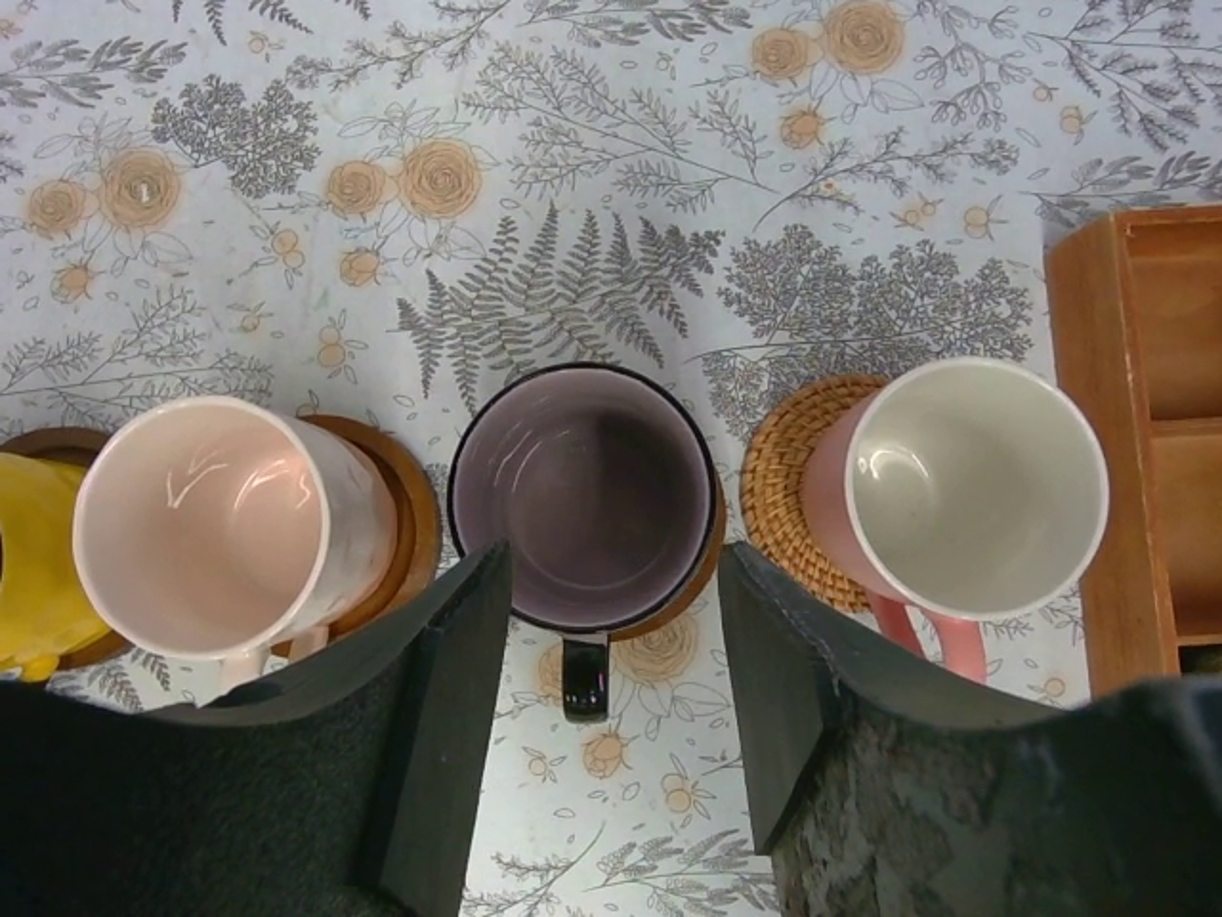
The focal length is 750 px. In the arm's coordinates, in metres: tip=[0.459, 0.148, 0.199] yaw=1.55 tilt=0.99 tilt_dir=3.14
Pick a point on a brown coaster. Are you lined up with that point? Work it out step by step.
Brown coaster: at (783, 444)
Going straight down, the gripper lands at: (630, 559)
Error right in the picture ≈ 0.069 m
Error up in the picture ≈ 0.050 m
Picture right, in the arm's axes = (cos(yaw), sin(yaw)) = (cos(1.55), sin(1.55)) = (0.021, 1.000)
Picture up, in the arm's axes = (-sin(yaw), cos(yaw)) = (-1.000, 0.021)
Move = error right × picture right + error up × picture up = 0.069 × (0.021, 1.000) + 0.050 × (-1.000, 0.021) = (-0.049, 0.070) m
Goal = tip + move = (0.459, 0.148) + (-0.049, 0.070) = (0.410, 0.218) m
Distance to move = √((-0.049)² + 0.070²) = 0.085 m
Lined up (within 0.02 m)? 0.085 ≥ 0.02, so no
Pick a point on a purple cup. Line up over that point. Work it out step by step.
Purple cup: at (583, 467)
Going straight down, the gripper lands at: (630, 559)
Error right in the picture ≈ -0.020 m
Error up in the picture ≈ 0.040 m
Picture right, in the arm's axes = (cos(yaw), sin(yaw)) = (cos(1.55), sin(1.55)) = (0.021, 1.000)
Picture up, in the arm's axes = (-sin(yaw), cos(yaw)) = (-1.000, 0.021)
Move = error right × picture right + error up × picture up = -0.020 × (0.021, 1.000) + 0.040 × (-1.000, 0.021) = (-0.040, -0.019) m
Goal = tip + move = (0.459, 0.148) + (-0.040, -0.019) = (0.419, 0.129) m
Distance to move = √((-0.040)² + (-0.019)²) = 0.044 m
Already lined up (within 0.02 m)? 0.044 ≥ 0.02, so no
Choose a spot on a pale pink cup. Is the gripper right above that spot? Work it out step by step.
Pale pink cup: at (957, 491)
Going straight down, the gripper lands at: (630, 559)
Error right in the picture ≈ 0.134 m
Error up in the picture ≈ 0.027 m
Picture right, in the arm's axes = (cos(yaw), sin(yaw)) = (cos(1.55), sin(1.55)) = (0.021, 1.000)
Picture up, in the arm's axes = (-sin(yaw), cos(yaw)) = (-1.000, 0.021)
Move = error right × picture right + error up × picture up = 0.134 × (0.021, 1.000) + 0.027 × (-1.000, 0.021) = (-0.024, 0.135) m
Goal = tip + move = (0.459, 0.148) + (-0.024, 0.135) = (0.435, 0.283) m
Distance to move = √((-0.024)² + 0.135²) = 0.137 m
Lined up (within 0.02 m)? 0.137 ≥ 0.02, so no
